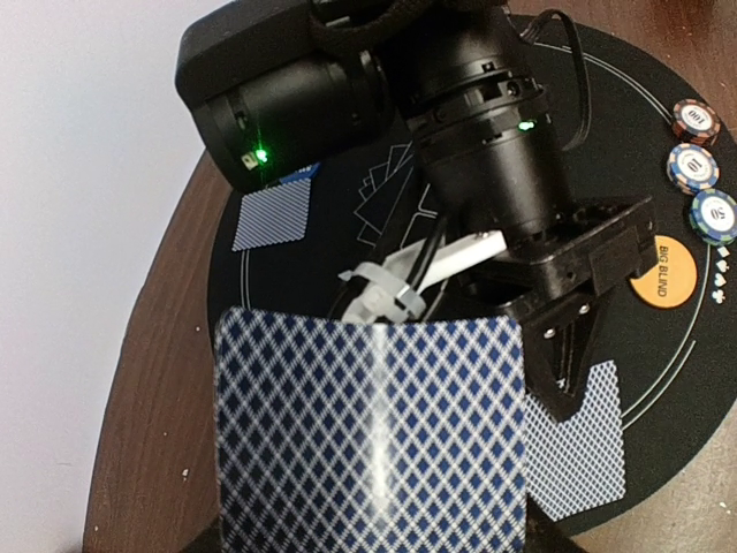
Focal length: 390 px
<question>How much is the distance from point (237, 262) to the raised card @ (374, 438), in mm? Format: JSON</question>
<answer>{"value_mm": 319}</answer>
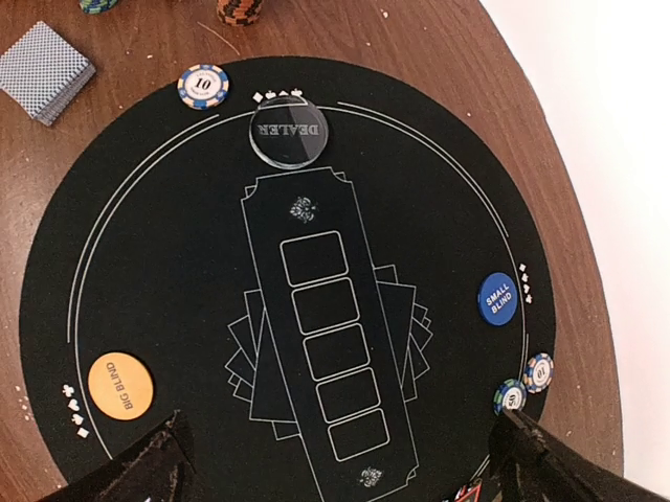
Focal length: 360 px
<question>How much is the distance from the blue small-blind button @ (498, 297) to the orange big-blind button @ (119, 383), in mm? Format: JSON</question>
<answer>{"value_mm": 317}</answer>
